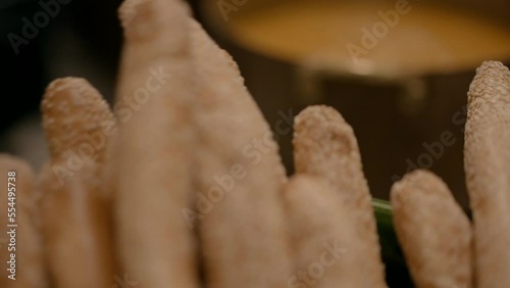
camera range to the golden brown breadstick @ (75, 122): 30.7 cm
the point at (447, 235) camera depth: 30.1 cm
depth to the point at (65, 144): 30.5 cm
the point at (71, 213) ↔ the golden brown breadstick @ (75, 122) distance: 2.8 cm
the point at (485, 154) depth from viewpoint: 30.7 cm
